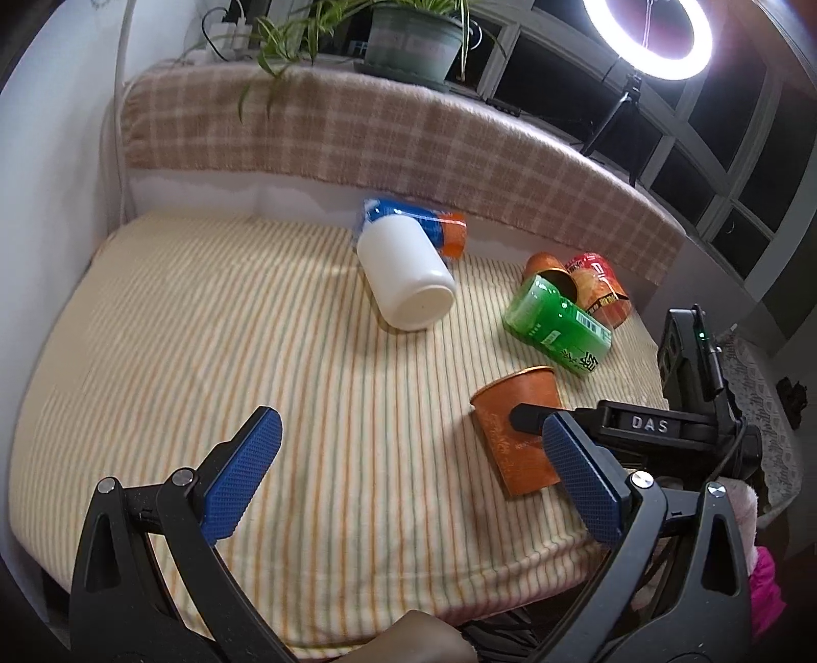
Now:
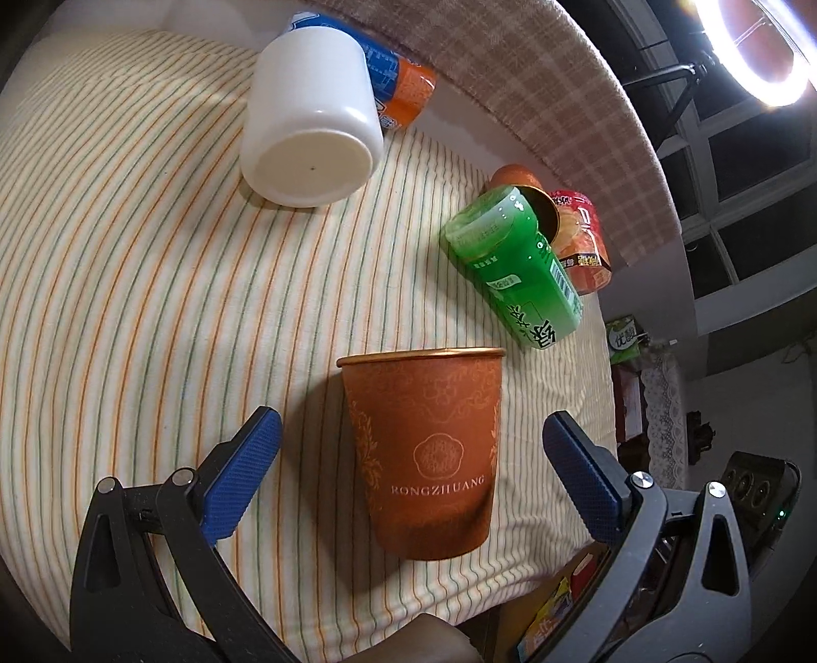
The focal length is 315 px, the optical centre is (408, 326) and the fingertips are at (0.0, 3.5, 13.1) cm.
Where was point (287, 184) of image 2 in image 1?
[410, 319]
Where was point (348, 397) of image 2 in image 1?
[480, 413]
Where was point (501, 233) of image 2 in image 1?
[537, 308]
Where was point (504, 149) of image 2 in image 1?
[526, 244]
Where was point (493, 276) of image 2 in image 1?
[542, 336]
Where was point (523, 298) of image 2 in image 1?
[566, 343]
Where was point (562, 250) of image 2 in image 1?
[588, 300]
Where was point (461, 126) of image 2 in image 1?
[492, 239]
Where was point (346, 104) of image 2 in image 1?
[430, 269]
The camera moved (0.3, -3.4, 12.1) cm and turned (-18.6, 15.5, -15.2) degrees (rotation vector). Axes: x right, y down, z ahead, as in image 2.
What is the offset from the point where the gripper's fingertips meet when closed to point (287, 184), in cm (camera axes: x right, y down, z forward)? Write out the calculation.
Match in image 1: (410, 319)
Lens distortion: too large to triangulate
Estimated depth ≈ 12.4 cm
Right of the camera ≈ -5.4 cm
Down from the camera ≈ -6.4 cm
From the fingertips = (right, down, depth) - fingertips = (-5.4, -6.4, 12.4) - (0.0, 3.5, 13.1) = (-5.4, -9.9, -0.7) cm
Is that point where the fingertips would close? no
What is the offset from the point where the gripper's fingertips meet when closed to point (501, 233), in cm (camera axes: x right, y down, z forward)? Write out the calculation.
Match in image 1: (537, 308)
Lens distortion: too large to triangulate
Estimated depth ≈ 19.1 cm
Right of the camera ≈ 6.0 cm
Down from the camera ≈ -6.0 cm
From the fingertips = (right, down, depth) - fingertips = (6.0, -6.0, 19.1) - (0.0, 3.5, 13.1) = (6.0, -9.5, 6.0) cm
Is that point where the fingertips would close? no
